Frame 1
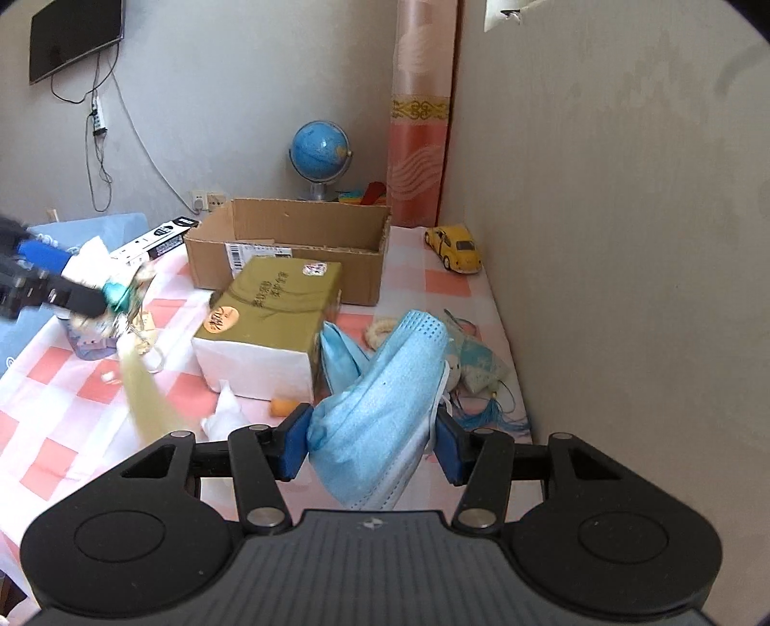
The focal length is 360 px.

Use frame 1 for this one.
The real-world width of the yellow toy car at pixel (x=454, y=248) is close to 53 mm.
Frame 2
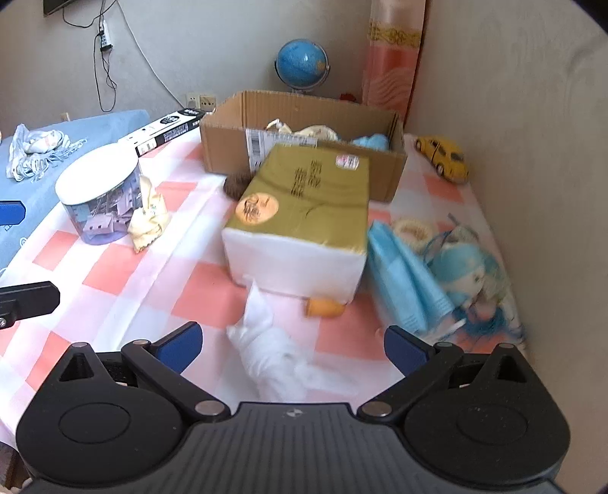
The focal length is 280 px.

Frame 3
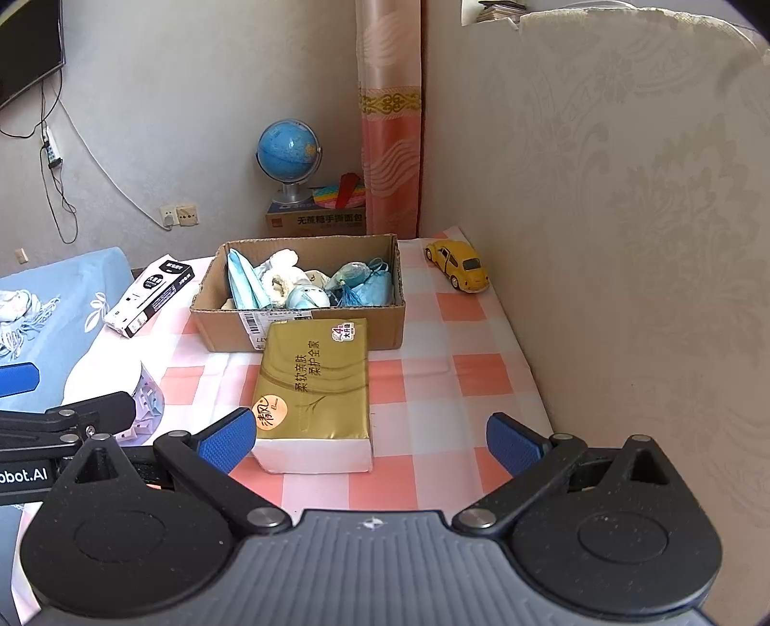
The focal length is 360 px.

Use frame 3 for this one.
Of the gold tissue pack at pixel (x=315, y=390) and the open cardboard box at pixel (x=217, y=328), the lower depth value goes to the gold tissue pack.
